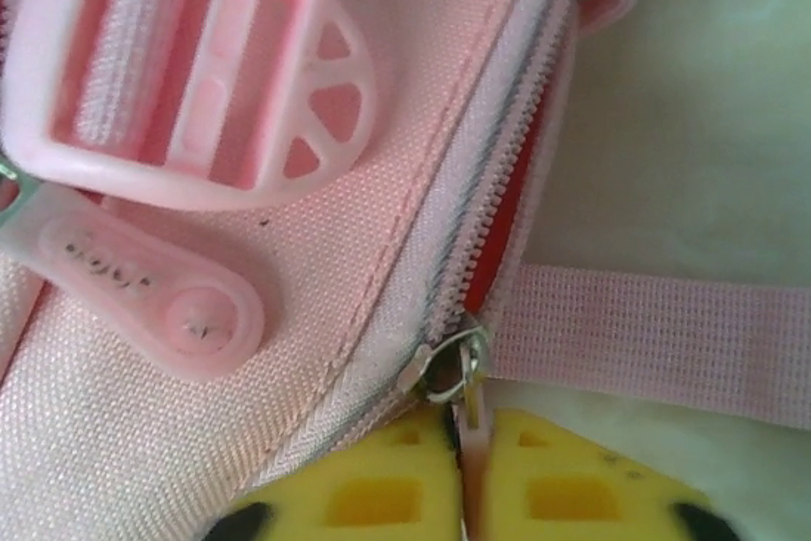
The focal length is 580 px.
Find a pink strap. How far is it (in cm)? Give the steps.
Location: (709, 340)
Opposite edges: (719, 410), (729, 285)
Size in the image = √((729 − 719)² + (410 − 285)²) = 125 px
Physical size ≈ 2.5 cm
Distance = focal length × physical size ÷ size in the image = 580 × 2.5 ÷ 125 = 11.6 cm
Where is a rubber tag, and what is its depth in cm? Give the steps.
Location: (148, 288)
Opposite edges: (29, 198), (249, 358)
Size in the image = √((249 − 29)² + (358 − 198)²) = 272 px
Physical size ≈ 3.3 cm
Distance = focal length × physical size ÷ size in the image = 580 × 3.3 ÷ 272 = 7.0 cm
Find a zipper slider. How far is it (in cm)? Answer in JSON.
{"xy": [443, 367], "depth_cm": 8.8}
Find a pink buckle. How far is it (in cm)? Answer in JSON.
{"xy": [192, 52], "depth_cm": 6.8}
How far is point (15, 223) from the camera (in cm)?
6.8
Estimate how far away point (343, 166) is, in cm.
7.8
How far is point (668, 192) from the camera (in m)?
0.131
